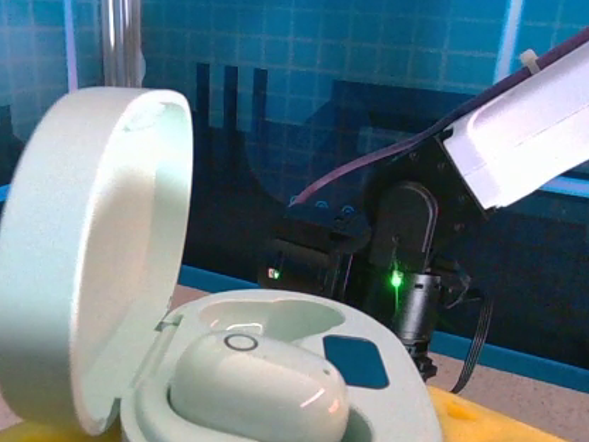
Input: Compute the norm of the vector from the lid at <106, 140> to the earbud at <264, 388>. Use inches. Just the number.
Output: 1.4
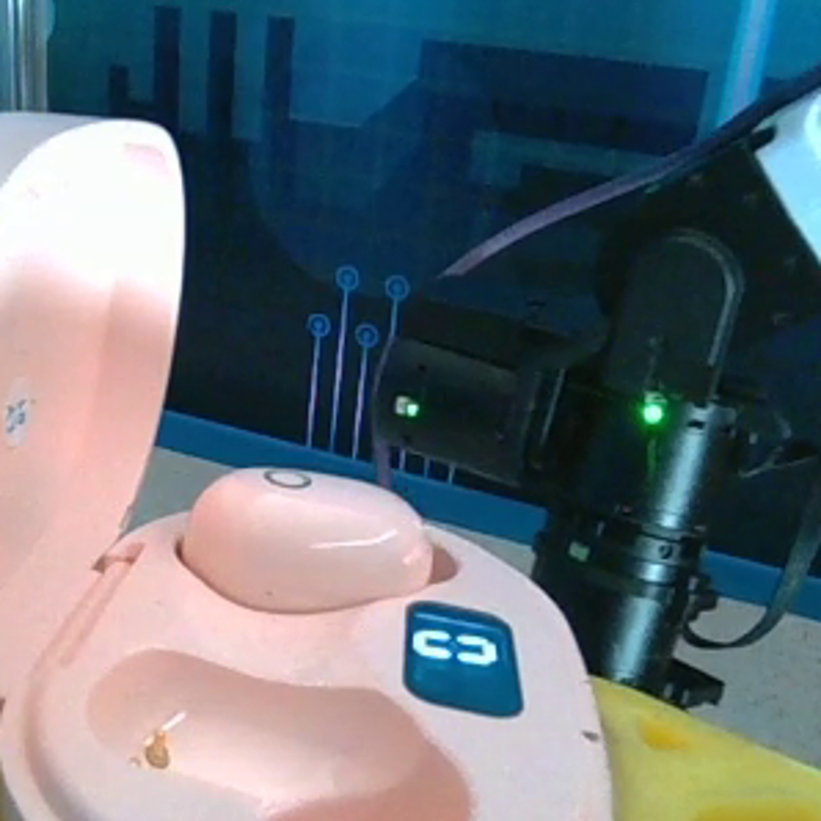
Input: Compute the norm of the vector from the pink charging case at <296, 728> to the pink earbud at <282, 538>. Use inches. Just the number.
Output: 0.7
